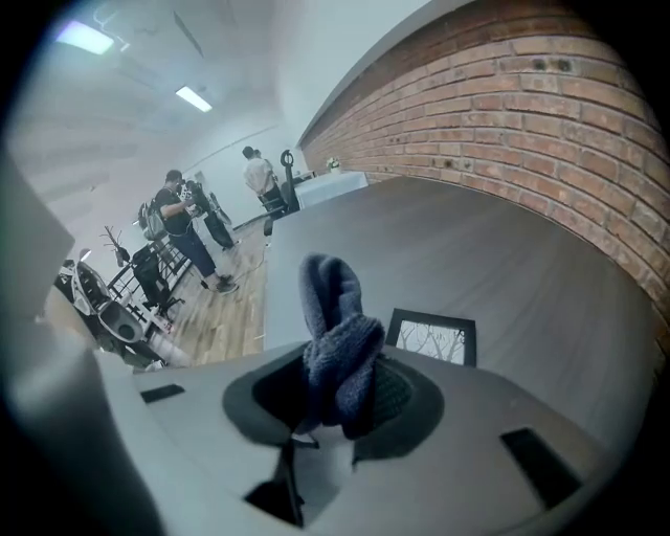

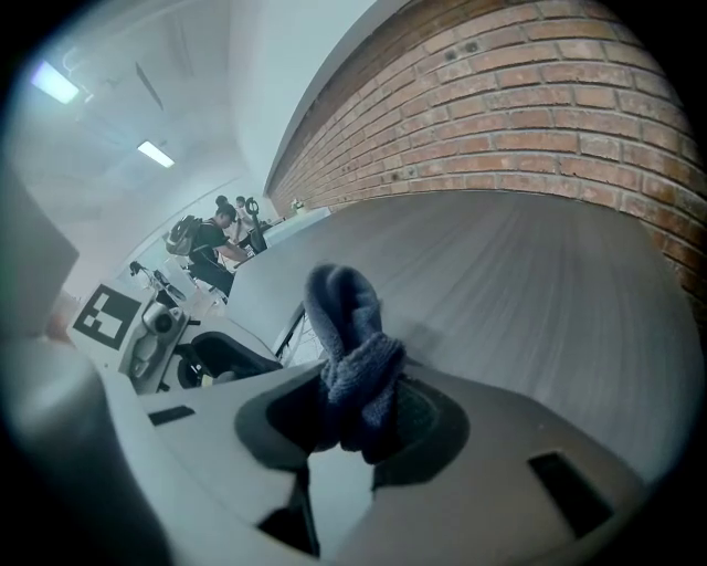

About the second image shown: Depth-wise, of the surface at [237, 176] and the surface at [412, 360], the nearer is the surface at [412, 360].
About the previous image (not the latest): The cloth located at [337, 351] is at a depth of 0.08 m.
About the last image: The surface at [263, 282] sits 0.41 m from the camera.
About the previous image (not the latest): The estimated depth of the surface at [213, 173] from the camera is 3.07 m.
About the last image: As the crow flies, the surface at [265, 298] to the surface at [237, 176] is 4.43 m.
